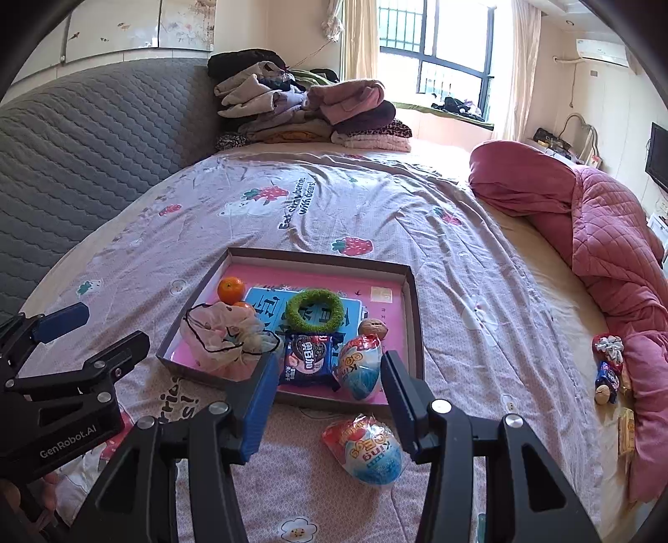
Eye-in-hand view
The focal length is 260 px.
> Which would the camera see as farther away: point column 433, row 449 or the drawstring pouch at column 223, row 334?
The drawstring pouch at column 223, row 334
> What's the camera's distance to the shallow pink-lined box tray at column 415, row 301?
321 millimetres
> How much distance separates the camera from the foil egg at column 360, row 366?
213 millimetres
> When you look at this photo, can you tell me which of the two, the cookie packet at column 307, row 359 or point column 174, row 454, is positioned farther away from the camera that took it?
The cookie packet at column 307, row 359
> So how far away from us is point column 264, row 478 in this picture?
181 millimetres
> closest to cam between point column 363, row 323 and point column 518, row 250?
Point column 363, row 323
